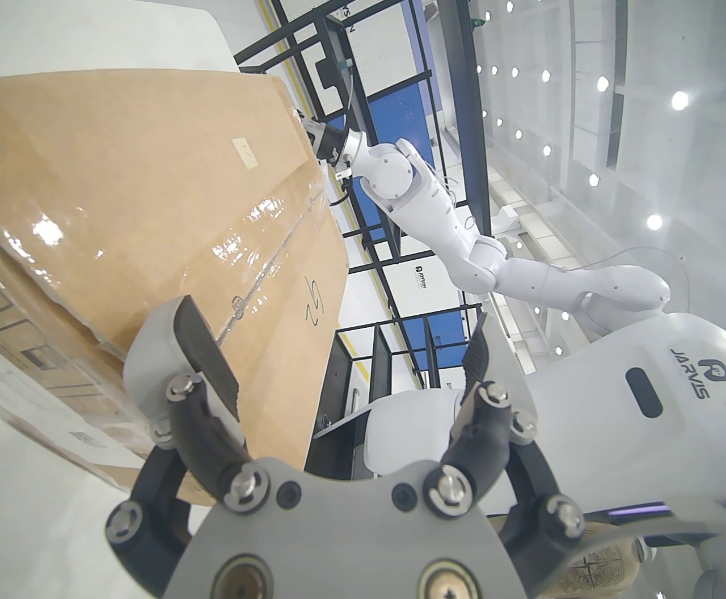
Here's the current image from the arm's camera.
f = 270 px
depth of the spot at pixel (559,88) approximately 375 cm
Looking at this photo, what's the depth of the box at (142,170)? approximately 11 cm
Depth of the spot at pixel (391,459) from the viewer? approximately 51 cm
So how far away from us is the spot at pixel (350,317) in this picture? approximately 256 cm
Depth estimate for the spot at pixel (401,109), please. approximately 253 cm
Quick one: depth of the spot at pixel (393,465)? approximately 51 cm
Of the spot at pixel (508,162) and the spot at pixel (453,58), which is a longer way from the camera? the spot at pixel (508,162)
